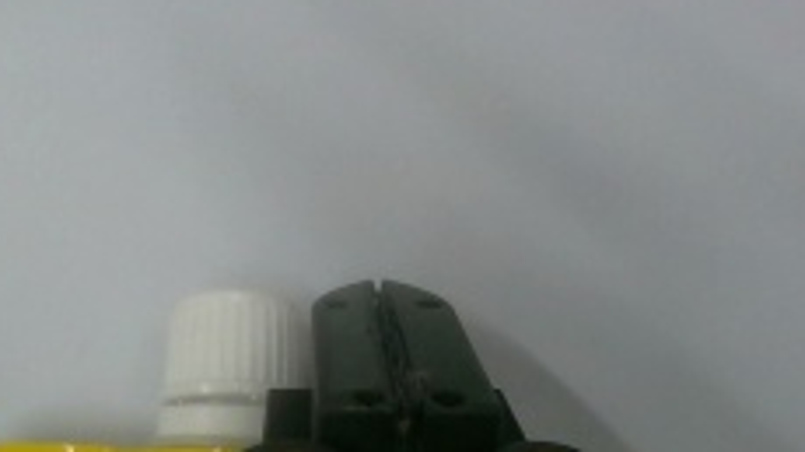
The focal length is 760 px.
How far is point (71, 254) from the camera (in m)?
0.130
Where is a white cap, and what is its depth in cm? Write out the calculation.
Pixel: (236, 338)
Edge pixels: (231, 292), (231, 443)
Size in the image = 443 - 292 = 151 px
Actual size ≈ 1.9 cm
Distance = focal length · actual size / size in the image = 760 · 1.9 / 151 = 9.6 cm
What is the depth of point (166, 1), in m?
0.147
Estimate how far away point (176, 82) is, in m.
0.140
